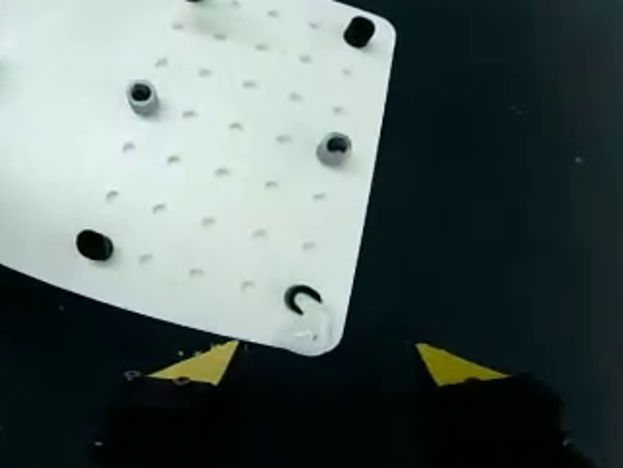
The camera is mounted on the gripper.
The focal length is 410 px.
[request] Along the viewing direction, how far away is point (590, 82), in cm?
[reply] Roughly 22.7 cm.
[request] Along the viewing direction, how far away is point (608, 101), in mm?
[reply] Roughly 229 mm.
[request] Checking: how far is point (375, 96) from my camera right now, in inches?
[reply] Roughly 6.9 in.
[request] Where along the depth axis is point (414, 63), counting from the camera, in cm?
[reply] Roughly 19.2 cm.
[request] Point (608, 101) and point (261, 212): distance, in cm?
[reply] Roughly 26.0 cm.
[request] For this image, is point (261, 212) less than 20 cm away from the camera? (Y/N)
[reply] Y.
